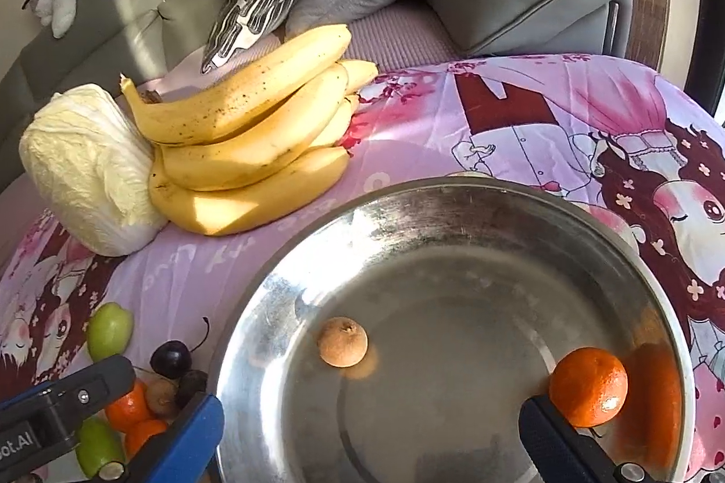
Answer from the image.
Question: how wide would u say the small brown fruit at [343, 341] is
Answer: 1.0 inches

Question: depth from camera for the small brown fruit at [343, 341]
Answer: 7.0 inches

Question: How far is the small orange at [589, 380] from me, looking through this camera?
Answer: 5.0 inches

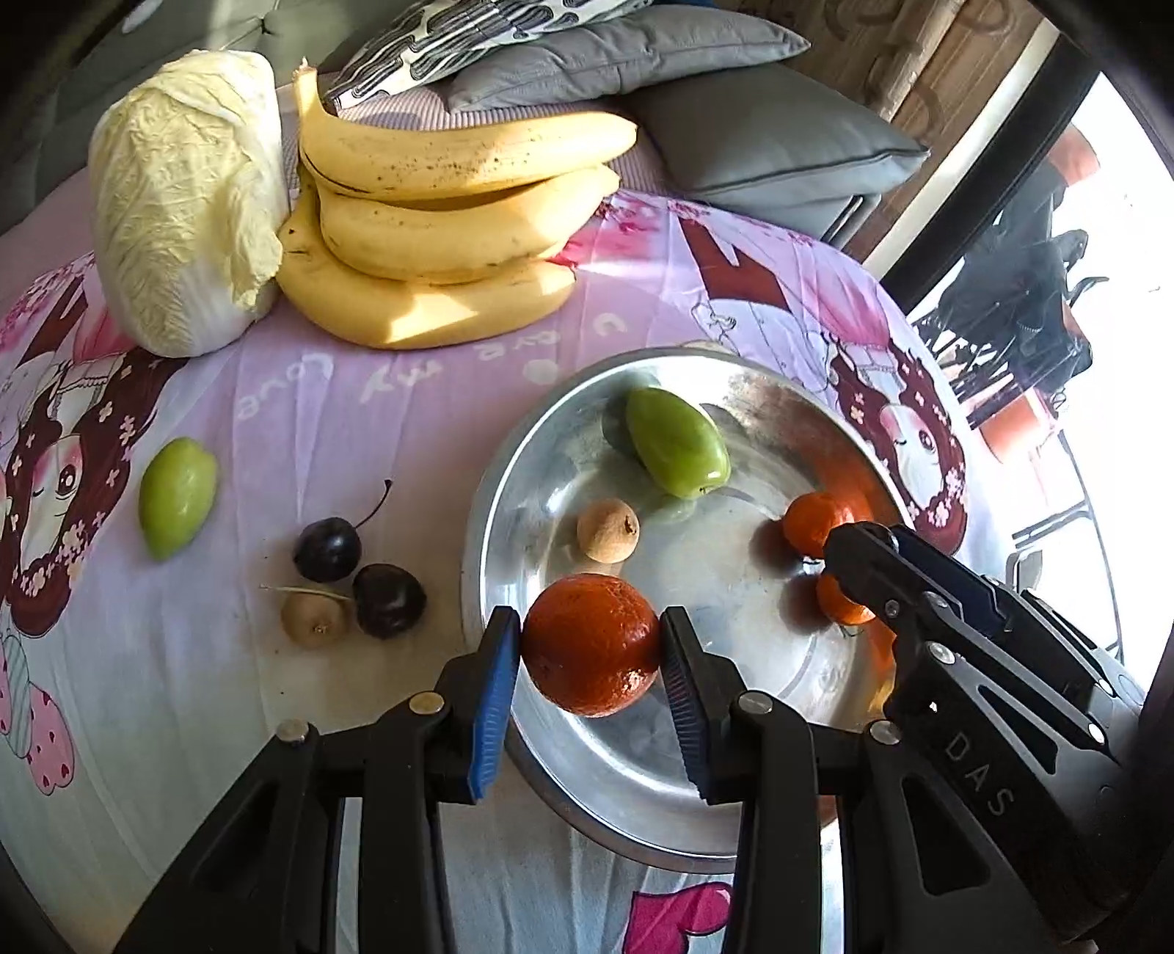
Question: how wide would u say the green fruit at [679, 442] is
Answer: 1.4 inches

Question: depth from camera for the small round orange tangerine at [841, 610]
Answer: 7.3 inches

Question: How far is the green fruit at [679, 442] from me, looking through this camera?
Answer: 7.4 inches

